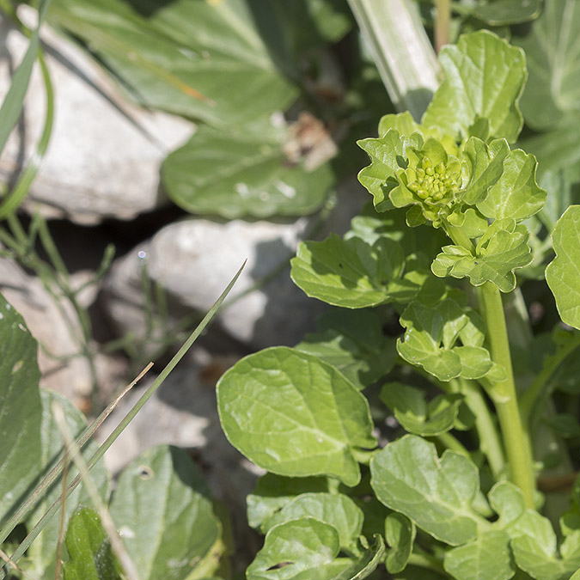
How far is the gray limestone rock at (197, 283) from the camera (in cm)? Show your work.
Edges: (105, 301), (319, 304)
Real size: about 6.8 cm
Size in the image = sqrt((319 - 105)^2 + (304 - 301)^2) = 214 px
Focal length: about 3110 px
Depth = focal length * real size / size in the image = 3110 * 6.8 / 214 = 98.8 cm
